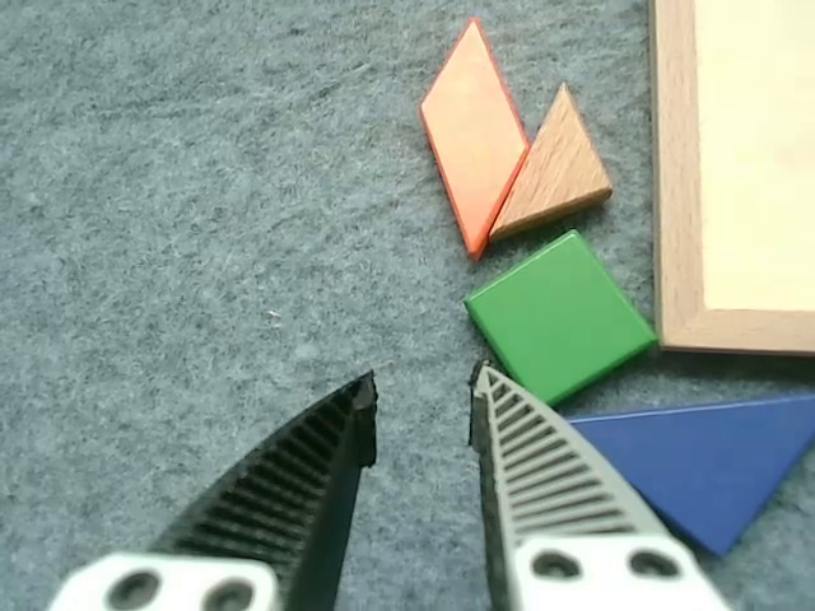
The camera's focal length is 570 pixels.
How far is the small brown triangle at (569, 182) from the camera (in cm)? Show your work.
Real size ≈ 2.3 cm
Edges: (525, 161), (603, 199)
Size in the image = √((603 - 525)² + (199 - 161)²) = 87 px
Distance = focal length × real size / size in the image = 570 × 2.3 / 87 = 15.1 cm
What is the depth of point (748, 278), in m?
0.144
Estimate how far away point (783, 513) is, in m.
0.133
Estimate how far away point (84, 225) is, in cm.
19.7
